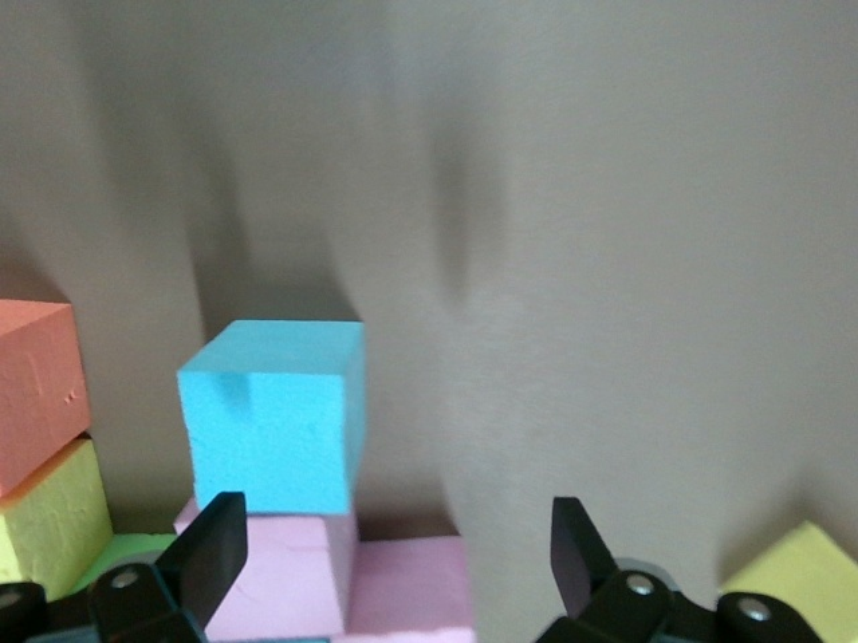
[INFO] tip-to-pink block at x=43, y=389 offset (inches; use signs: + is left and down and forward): [+6.1, -1.2, +2.2]
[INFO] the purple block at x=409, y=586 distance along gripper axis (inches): 2.9
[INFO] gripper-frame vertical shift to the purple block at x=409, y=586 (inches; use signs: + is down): +2.6
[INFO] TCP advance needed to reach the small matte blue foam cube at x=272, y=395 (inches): 0.9
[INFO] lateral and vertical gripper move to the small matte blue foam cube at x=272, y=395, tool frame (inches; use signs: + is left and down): [+1.8, -1.4]
